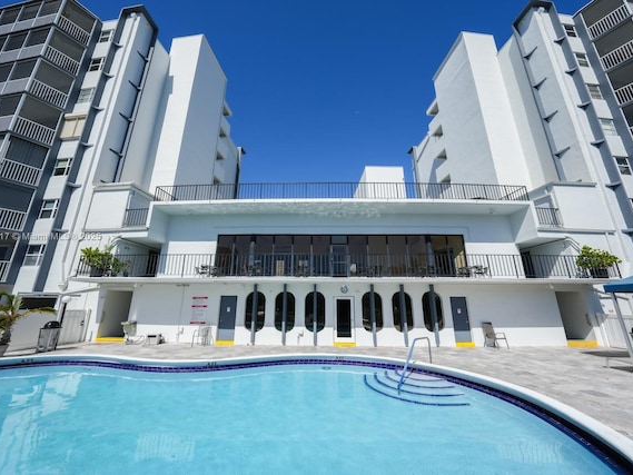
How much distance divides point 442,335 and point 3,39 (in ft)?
111

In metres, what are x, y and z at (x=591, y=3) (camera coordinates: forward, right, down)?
(16.29, 17.53, -14.87)

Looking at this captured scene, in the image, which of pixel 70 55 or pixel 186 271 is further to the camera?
pixel 70 55

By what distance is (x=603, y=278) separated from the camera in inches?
428

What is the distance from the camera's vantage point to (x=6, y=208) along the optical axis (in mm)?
13679

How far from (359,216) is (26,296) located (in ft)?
57.4

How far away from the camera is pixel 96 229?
13.2 meters

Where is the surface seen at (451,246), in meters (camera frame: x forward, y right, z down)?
(13.38, 7.09, 0.48)

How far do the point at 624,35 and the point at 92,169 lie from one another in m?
33.0

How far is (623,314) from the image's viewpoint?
11749mm

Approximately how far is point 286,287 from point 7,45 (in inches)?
1029

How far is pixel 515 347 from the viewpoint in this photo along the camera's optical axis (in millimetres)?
11272

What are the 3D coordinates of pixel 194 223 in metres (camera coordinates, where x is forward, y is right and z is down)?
(13.60, -6.57, -0.76)

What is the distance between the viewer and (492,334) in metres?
11.3

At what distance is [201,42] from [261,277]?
19610mm

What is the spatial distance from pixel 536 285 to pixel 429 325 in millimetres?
5460

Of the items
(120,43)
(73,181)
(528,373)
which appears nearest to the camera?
(528,373)

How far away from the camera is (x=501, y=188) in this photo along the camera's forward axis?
14.8 meters

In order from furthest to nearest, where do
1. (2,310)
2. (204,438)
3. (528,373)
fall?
1. (2,310)
2. (528,373)
3. (204,438)

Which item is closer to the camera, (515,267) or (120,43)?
(515,267)

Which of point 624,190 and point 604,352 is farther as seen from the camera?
point 624,190

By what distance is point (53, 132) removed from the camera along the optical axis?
15.4m

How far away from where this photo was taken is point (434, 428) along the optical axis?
4.68 m
